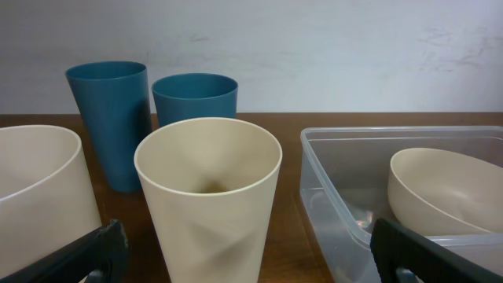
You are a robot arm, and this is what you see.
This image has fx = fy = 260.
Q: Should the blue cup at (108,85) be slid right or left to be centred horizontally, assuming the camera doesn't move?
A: Right
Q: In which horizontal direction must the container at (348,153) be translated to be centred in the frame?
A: Left
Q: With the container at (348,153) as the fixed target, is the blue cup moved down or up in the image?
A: Down
